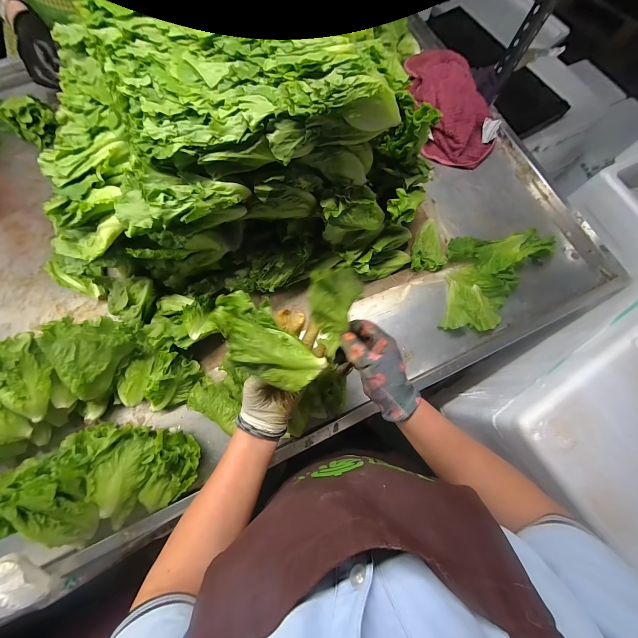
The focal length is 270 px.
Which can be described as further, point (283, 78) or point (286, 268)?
point (286, 268)

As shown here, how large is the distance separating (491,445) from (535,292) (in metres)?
0.328

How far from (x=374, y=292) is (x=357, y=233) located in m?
0.126

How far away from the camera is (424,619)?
0.157 meters

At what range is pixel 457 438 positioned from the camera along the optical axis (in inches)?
11.98

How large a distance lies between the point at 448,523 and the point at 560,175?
70.82 inches

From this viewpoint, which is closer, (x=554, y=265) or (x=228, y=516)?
(x=228, y=516)

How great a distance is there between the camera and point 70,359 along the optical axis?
383mm

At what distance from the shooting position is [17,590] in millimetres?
358

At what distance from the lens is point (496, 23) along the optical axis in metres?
1.175

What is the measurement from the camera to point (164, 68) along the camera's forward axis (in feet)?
1.000

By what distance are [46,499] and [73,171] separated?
40.8cm

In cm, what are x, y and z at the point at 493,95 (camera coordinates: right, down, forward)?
(40.1, -51.5, 62.5)

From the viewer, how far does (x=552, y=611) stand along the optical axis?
0.160 m

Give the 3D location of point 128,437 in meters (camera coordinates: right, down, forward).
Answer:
(-0.290, 0.181, 0.413)

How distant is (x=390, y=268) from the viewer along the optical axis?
537 mm

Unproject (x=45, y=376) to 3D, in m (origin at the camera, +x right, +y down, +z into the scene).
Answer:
(-0.389, 0.082, 0.386)

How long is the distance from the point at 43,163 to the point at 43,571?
0.557 metres

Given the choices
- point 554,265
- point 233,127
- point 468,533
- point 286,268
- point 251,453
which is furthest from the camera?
point 554,265

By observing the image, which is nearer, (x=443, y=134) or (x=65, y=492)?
(x=65, y=492)

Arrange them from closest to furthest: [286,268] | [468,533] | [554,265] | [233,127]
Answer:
[468,533] → [233,127] → [286,268] → [554,265]

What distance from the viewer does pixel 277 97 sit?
28.9 centimetres

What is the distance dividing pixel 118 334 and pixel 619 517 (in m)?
0.716
